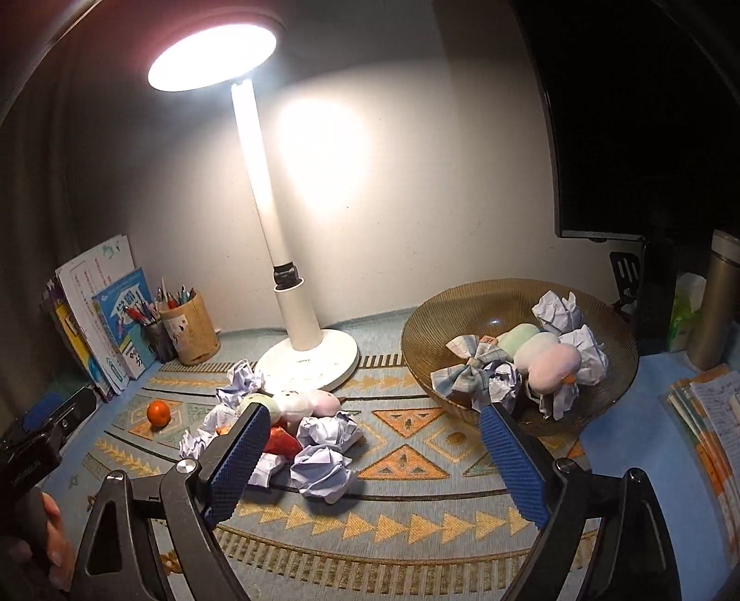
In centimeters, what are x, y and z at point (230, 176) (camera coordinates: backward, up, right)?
(-38.1, 25.1, -23.8)

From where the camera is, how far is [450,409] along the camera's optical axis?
0.732ft

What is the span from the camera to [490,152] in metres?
0.32

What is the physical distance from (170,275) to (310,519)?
55.2cm

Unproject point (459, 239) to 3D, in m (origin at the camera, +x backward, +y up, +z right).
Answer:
(-0.388, 0.129, 0.125)

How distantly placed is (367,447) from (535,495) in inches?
9.00

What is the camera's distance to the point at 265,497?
0.23m

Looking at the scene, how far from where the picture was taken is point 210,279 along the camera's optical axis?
483 millimetres

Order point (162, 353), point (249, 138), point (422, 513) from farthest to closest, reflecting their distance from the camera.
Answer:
point (162, 353)
point (249, 138)
point (422, 513)

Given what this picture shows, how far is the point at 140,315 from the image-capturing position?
46.6cm

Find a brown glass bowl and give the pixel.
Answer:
(463, 300)

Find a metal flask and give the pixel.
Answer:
(717,300)

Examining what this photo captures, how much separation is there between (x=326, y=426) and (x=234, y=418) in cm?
11.3

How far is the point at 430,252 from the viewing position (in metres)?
0.41

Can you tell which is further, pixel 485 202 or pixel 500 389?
pixel 485 202

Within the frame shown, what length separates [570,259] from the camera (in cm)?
36.4

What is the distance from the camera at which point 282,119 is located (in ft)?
1.07

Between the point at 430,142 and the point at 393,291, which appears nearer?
the point at 430,142

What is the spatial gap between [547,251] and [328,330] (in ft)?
1.23

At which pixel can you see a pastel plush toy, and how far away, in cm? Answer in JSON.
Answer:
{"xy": [296, 402], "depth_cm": 27.1}
